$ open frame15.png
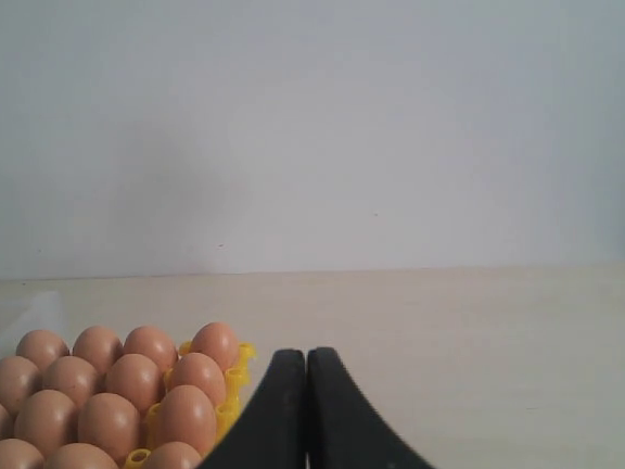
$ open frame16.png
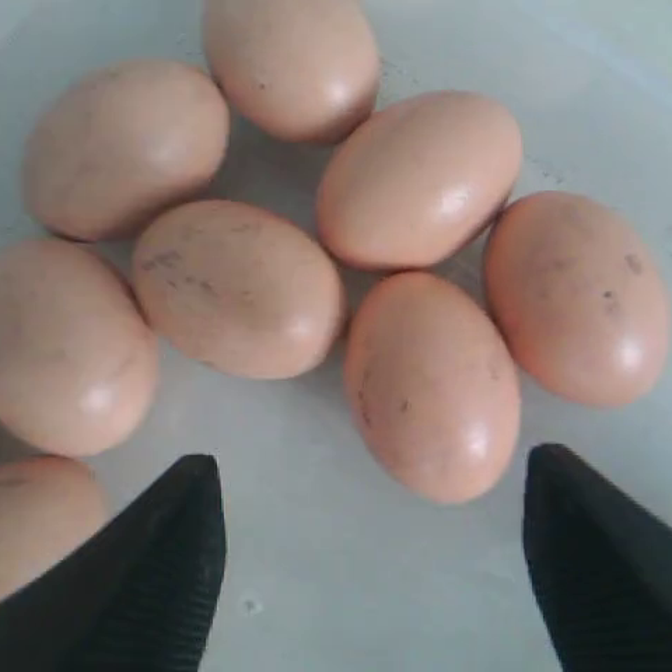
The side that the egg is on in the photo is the right.
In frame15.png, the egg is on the left.
